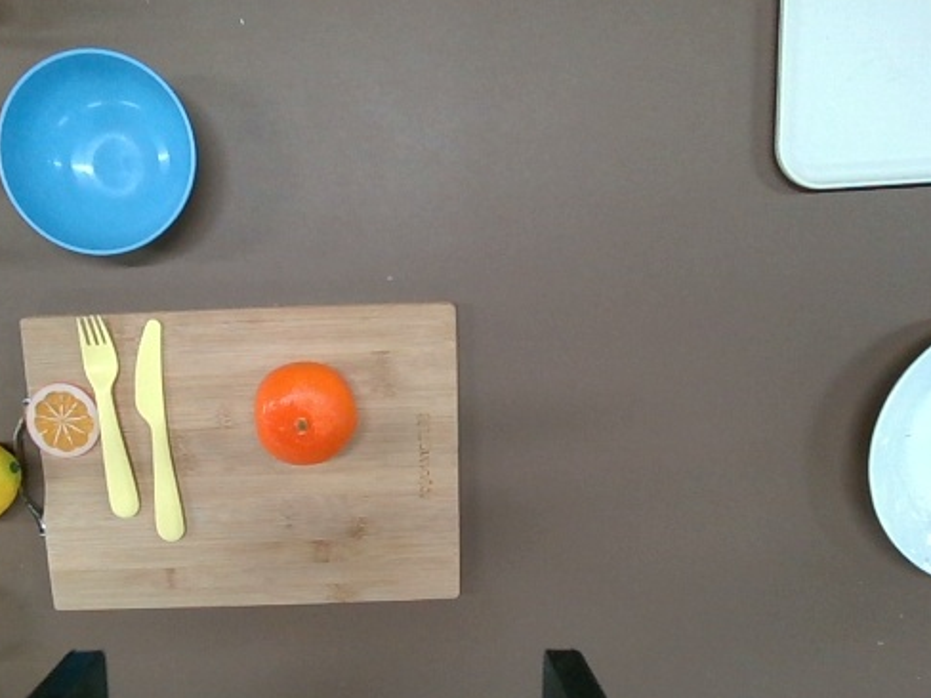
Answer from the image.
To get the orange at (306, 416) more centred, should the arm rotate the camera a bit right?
No
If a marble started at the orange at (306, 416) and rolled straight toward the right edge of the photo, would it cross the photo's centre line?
Yes
